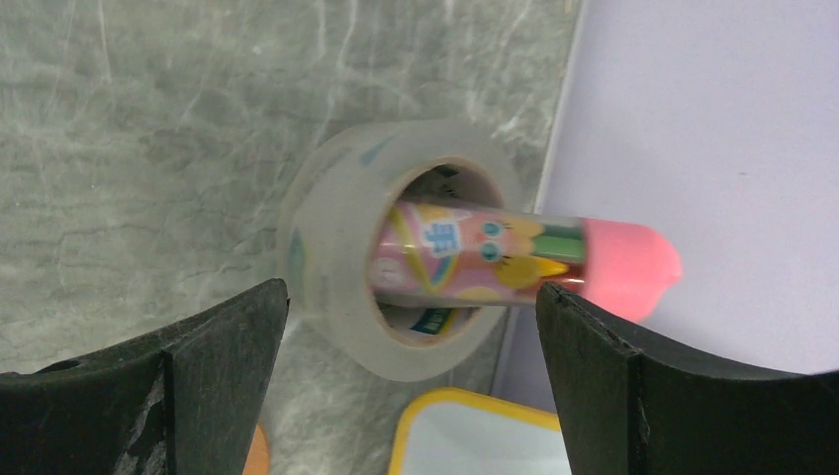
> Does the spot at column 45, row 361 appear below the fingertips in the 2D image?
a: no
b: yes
b: yes
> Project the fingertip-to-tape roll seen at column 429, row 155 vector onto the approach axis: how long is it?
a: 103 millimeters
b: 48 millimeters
b: 48 millimeters
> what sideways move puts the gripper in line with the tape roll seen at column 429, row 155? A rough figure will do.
7 millimeters right
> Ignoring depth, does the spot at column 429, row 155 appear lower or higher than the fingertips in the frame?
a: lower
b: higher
b: higher
